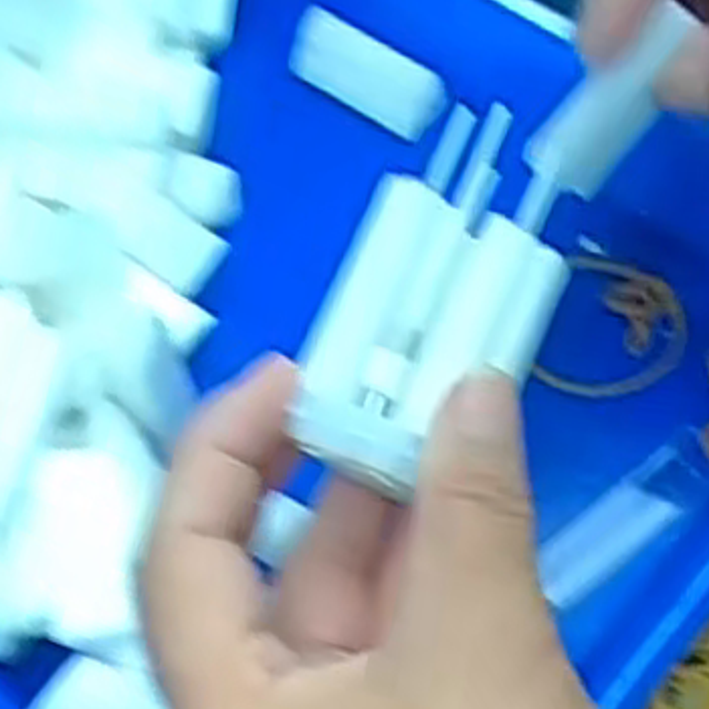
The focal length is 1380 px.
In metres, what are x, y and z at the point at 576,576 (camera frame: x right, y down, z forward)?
(0.055, 0.054, 0.334)

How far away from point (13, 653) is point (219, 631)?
0.097 metres

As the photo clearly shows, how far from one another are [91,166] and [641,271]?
15.1cm

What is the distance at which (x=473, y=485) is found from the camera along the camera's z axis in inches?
9.59

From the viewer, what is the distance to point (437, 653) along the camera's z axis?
22.8 cm

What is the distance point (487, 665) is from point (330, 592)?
0.205ft

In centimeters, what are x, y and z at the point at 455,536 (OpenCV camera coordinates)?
(1.8, 3.2, 23.9)

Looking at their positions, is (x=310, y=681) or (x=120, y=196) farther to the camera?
(x=120, y=196)

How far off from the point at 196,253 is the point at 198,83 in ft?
0.187

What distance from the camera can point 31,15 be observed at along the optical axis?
0.398m

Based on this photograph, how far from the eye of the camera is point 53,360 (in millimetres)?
346

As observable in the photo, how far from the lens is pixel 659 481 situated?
1.135ft

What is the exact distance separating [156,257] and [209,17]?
95mm

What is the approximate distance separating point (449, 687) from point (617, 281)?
19.0 centimetres

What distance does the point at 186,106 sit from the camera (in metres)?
0.401

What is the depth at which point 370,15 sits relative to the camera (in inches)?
16.60

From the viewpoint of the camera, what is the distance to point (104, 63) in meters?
0.399

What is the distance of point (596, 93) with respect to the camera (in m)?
0.315

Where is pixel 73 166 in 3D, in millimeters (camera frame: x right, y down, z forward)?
(-73, -48, 372)
